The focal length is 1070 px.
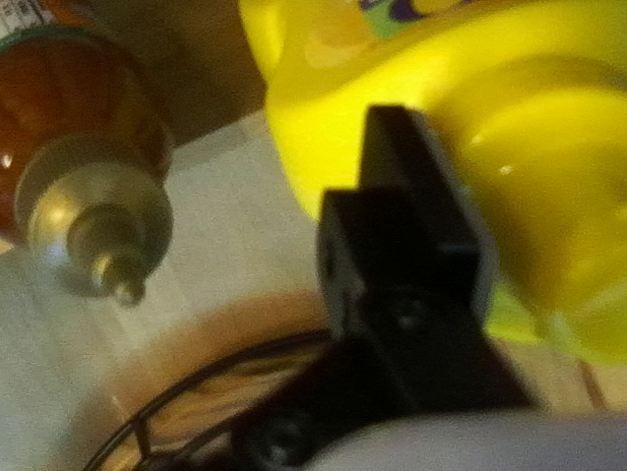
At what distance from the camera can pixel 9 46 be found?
0.250 metres

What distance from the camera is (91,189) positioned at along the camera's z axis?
22.3cm

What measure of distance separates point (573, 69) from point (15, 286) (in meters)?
0.263

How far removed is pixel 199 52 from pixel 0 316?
12.4 centimetres

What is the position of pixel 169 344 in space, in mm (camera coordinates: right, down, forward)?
(-57, 42, 418)

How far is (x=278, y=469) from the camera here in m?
0.101

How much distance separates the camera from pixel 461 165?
16.8cm

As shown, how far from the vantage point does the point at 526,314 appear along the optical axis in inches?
6.41

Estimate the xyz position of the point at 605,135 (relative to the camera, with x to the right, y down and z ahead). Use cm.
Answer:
(4.1, -1.5, 16.3)

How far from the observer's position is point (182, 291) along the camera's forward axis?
41.2 cm

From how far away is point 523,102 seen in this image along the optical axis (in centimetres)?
16.6

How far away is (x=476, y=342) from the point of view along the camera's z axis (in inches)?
4.48

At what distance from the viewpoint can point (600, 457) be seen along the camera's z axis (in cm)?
8.2

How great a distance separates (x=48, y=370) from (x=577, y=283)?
0.957 ft

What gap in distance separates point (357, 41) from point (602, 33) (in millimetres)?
44

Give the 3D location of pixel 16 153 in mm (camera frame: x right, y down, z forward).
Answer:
(-67, -19, 235)
